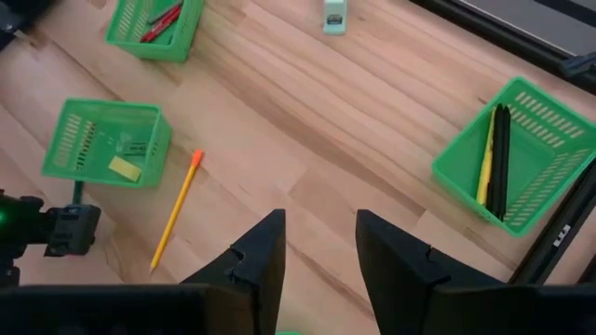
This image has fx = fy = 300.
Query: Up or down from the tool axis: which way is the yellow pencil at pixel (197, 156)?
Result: down
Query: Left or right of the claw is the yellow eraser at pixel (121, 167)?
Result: left
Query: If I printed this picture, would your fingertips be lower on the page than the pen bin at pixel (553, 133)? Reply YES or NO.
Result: YES
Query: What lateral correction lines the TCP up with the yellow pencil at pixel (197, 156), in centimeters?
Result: left 14.8 cm
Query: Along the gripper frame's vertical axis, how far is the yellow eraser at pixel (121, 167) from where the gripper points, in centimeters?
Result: down 9.5 cm
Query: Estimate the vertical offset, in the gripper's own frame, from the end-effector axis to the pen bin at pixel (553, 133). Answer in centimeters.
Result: down 2.9 cm
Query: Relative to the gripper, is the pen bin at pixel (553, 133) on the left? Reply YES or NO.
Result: NO
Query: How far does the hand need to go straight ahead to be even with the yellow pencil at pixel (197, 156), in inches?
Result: 12.3 in
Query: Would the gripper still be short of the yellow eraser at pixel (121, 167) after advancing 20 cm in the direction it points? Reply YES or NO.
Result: YES
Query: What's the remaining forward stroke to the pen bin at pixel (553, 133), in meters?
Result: 0.252 m
